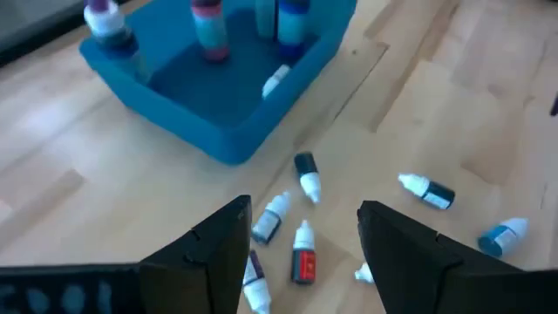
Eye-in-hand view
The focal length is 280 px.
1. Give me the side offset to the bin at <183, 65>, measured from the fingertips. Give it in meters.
Left 0.137 meters
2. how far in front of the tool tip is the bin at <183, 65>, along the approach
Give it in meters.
0.284 meters
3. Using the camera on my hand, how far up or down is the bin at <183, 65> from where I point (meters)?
Up 0.046 meters
